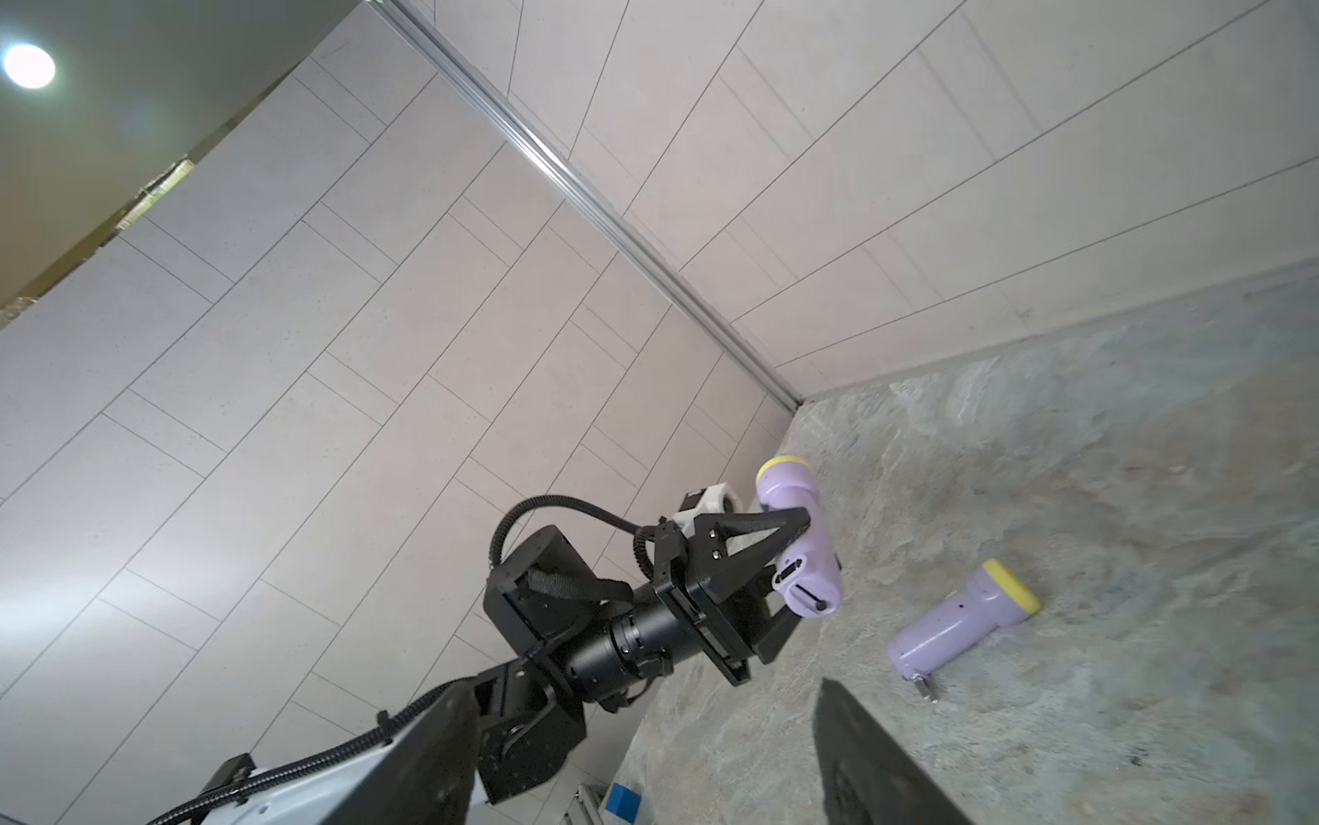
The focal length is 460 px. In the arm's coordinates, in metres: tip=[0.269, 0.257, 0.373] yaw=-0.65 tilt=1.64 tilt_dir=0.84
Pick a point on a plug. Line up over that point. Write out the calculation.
Plug: at (812, 599)
Going straight down, the gripper lands: below the image
Gap right in the image ≈ -0.016 m
Gap up in the image ≈ 0.165 m
Image right, in the arm's axes = (cos(yaw), sin(yaw)) = (cos(-0.65), sin(-0.65)) = (0.796, -0.605)
Image up, in the arm's axes = (-sin(yaw), cos(yaw)) = (0.605, 0.796)
Move = gap right × image right + gap up × image up = -0.016 × (0.796, -0.605) + 0.165 × (0.605, 0.796) = (0.087, 0.141) m
New position = tip + move = (0.269, 0.257) + (0.087, 0.141) = (0.356, 0.398) m
Length of the move = √(0.087² + 0.141²) = 0.166 m
Lined up before the move (within 0.02 m)? 0.166 ≥ 0.02, so no
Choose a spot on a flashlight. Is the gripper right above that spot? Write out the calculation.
Flashlight: at (791, 486)
Going straight down, the gripper lands: below the image
Gap right in the image ≈ 0.014 m
Gap up in the image ≈ 0.248 m
Image right, in the arm's axes = (cos(yaw), sin(yaw)) = (cos(-0.65), sin(-0.65)) = (0.796, -0.605)
Image up, in the arm's axes = (-sin(yaw), cos(yaw)) = (0.605, 0.796)
Move = gap right × image right + gap up × image up = 0.014 × (0.796, -0.605) + 0.248 × (0.605, 0.796) = (0.161, 0.189) m
New position = tip + move = (0.269, 0.257) + (0.161, 0.189) = (0.430, 0.446) m
Length of the move = √(0.161² + 0.189²) = 0.248 m
Lined up (within 0.02 m)? 0.248 ≥ 0.02, so no
